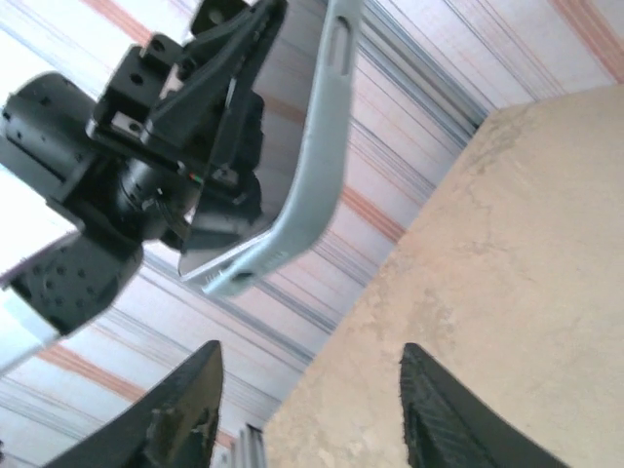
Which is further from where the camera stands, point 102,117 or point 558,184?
point 558,184

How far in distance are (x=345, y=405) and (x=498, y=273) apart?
0.272 meters

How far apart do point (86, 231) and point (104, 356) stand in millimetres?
519

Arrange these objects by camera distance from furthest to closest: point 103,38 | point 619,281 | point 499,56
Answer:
point 103,38 > point 499,56 > point 619,281

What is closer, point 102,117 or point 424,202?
point 102,117

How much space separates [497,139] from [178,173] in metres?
0.560

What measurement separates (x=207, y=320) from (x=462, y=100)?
0.617 meters

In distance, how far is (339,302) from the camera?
0.752 metres

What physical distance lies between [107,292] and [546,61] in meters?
0.583

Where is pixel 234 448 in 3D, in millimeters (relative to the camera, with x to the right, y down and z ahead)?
(-145, 416, 734)

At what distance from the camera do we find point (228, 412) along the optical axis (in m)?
0.742

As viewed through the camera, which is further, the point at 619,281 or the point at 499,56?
the point at 499,56

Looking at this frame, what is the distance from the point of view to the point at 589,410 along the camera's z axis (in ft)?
0.937

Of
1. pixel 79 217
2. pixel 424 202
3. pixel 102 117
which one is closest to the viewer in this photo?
pixel 102 117

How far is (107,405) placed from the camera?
0.689 meters

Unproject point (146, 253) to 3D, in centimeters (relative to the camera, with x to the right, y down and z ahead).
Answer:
(-28.2, 3.9, 66.2)

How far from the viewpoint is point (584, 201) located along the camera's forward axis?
0.402m

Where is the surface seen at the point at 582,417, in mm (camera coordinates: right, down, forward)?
(205, 140, 286)

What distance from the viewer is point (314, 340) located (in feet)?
2.473

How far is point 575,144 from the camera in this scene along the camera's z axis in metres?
0.461

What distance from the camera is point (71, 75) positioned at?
595mm

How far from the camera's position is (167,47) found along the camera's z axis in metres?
0.210

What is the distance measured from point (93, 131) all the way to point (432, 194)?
59.0 centimetres
